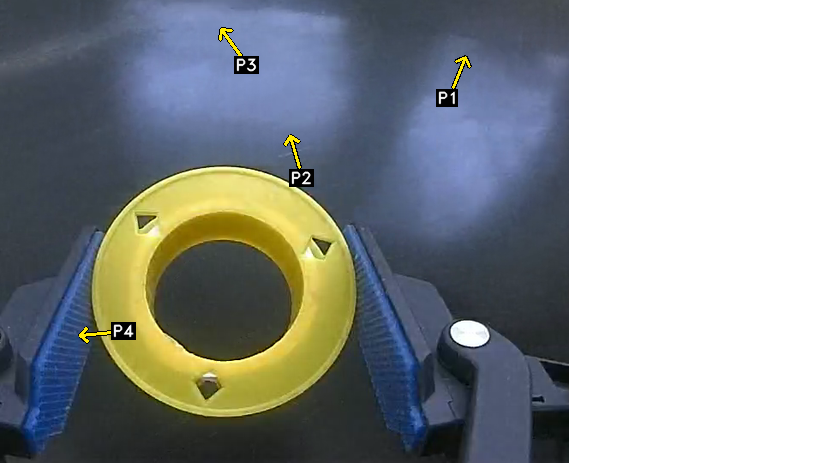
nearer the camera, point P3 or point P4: Point P4
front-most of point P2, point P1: Point P2
